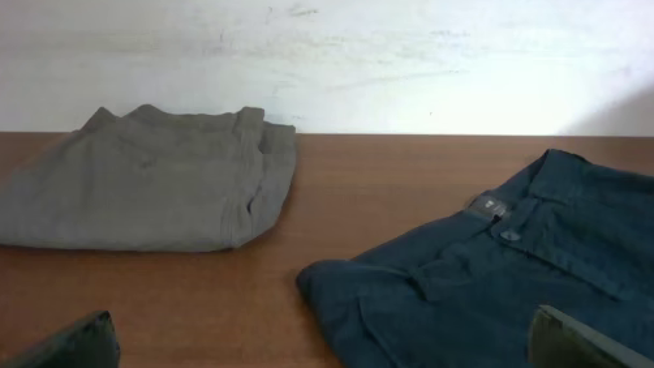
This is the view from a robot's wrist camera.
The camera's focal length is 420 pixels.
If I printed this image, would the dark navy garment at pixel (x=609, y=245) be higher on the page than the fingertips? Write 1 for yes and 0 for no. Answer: 1.
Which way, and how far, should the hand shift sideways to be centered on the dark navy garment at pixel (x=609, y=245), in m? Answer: It comes to 0.259 m to the right.
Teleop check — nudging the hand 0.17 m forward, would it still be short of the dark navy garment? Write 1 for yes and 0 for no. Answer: 1
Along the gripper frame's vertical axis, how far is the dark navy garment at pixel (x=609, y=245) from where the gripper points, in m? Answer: Move 0.150 m down.
